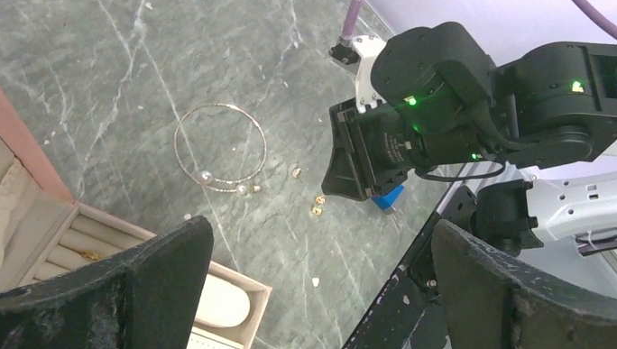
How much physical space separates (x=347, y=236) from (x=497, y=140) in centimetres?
25.5

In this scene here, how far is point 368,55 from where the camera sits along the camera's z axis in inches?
13.93

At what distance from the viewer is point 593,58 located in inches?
10.04

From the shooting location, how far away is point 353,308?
45.8 cm

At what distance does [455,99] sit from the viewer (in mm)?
269

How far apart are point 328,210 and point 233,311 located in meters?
0.207

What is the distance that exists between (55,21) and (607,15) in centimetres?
69.5

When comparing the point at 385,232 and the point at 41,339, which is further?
the point at 385,232

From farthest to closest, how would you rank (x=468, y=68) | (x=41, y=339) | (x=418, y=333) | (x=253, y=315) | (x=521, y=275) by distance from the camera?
1. (x=418, y=333)
2. (x=253, y=315)
3. (x=468, y=68)
4. (x=521, y=275)
5. (x=41, y=339)

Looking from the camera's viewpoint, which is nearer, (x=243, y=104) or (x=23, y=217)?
(x=23, y=217)

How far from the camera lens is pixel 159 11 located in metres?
0.489

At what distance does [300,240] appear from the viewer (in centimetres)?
46.0

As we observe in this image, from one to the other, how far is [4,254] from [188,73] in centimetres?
27.8

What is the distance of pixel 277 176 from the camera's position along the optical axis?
18.80 inches

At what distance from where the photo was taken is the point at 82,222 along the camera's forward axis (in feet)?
1.013

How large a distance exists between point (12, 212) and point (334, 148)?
26.3 centimetres

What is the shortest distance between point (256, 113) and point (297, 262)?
192 mm

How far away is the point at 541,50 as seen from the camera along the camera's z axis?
0.885 feet

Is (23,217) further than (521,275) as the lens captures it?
Yes

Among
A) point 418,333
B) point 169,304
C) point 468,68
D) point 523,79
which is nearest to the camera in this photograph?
point 169,304

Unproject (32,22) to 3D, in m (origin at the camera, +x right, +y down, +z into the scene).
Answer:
(-0.281, -0.156, 0.418)

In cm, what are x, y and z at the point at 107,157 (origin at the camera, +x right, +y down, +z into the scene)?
(-19.9, -1.7, 40.1)

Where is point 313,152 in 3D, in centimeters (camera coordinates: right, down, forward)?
(0.8, -2.8, 51.3)
